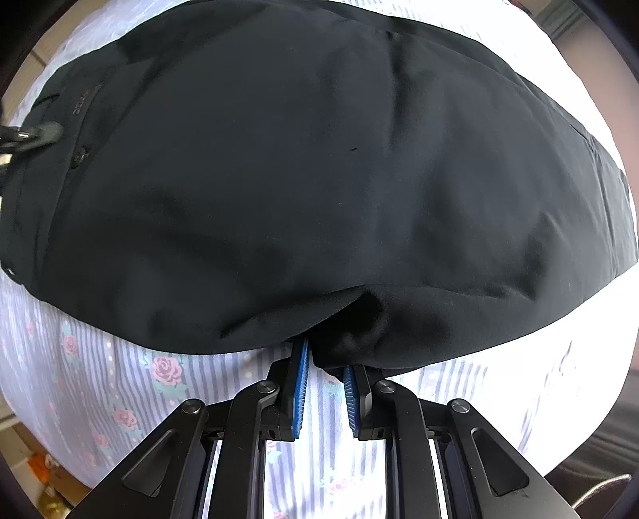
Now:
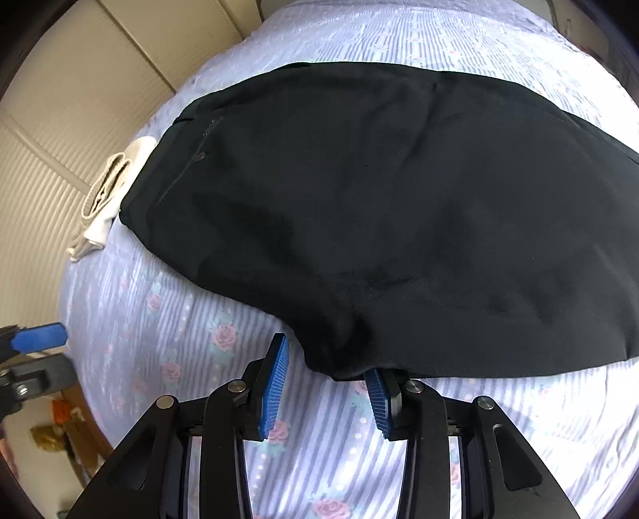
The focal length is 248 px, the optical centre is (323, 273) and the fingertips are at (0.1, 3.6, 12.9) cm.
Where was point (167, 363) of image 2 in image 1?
[116, 411]
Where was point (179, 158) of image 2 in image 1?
[49, 165]
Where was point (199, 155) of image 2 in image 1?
[76, 155]
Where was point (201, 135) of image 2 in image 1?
[73, 118]
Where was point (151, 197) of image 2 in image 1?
[30, 234]
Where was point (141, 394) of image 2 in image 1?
[106, 446]
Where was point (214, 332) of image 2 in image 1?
[151, 368]
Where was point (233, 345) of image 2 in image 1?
[180, 377]
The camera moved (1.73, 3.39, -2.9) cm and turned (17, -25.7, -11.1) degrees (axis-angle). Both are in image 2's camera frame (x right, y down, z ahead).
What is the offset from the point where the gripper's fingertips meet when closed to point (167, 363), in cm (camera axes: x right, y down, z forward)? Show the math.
In image 1: (116, 411)
Lens distortion: noticeable, but triangulation still works here
Corrected for the turn = (116, 411) rotated by (-17, 25.7, 11.1) degrees = (215, 441)
Parallax in y = 441 - 363 = 78 px
Pixels from centre = 441 - 273 = 168 px
Depth = (focal length * move down - pixels from centre * move ahead) / parallax = (248 * 3.39 - 168 * (-2.9)) / 78 = (840.72 - (-487.2)) / 78 = 1327.92 / 78 = 17.0 cm
Right of the camera: about -13.2 cm
Down from the camera: about 7.7 cm
From the fingertips = (right, down, depth) - fingertips = (-13.2, 7.7, 17.0) - (0.1, 3.6, 12.9) = (-13.3, 4.1, 4.1) cm
Between the fingers? no
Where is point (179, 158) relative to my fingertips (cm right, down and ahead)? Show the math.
In image 1: (49, 165)
Lens distortion: too large to triangulate
Depth: about 22.4 cm
Right of the camera: about -16.3 cm
Down from the camera: about -13.1 cm
From the fingertips = (right, down, depth) - fingertips = (-16.3, -13.1, 22.4) - (0.1, 3.6, 12.9) = (-16.4, -16.7, 9.5) cm
Between the fingers? no
